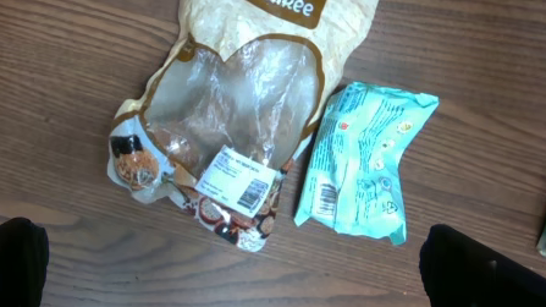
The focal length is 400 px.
[request] What advance is still needed to bring the fingertips level with the teal packet located at 378,116?
[reply] ~182 mm.
[request] What advance is still needed to bring the fingertips level with the brown Pantree pouch located at 209,137?
[reply] ~166 mm.
[request] Identify whether the brown Pantree pouch located at 209,137 is left or right of the gripper in the image.
[reply] Left.
[request] My fingers vs the teal packet located at 378,116: how far apart, left to right?
[reply] 107 mm to the right.
